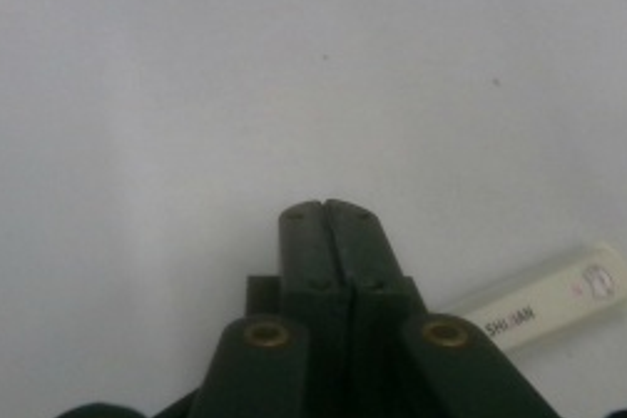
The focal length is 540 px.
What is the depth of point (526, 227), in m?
0.124
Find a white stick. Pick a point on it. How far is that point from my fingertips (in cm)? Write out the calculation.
Where the fingertips would meet: at (315, 240), depth ≈ 11.2 cm
White stick: at (561, 294), depth ≈ 11.7 cm
Ahead = object depth - fingertip depth = 11.7 - 11.2 = 0.5 cm
Right of the fingertips ≈ 5.4 cm
Down from the fingertips ≈ 1.2 cm
Straight-line distance = sqrt(ahead^2 + right^2 + down^2) = sqrt(0.5^2 + 5.4^2 + 1.2^2) = 5.6 cm
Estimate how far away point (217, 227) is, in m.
0.115
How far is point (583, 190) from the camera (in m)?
0.129
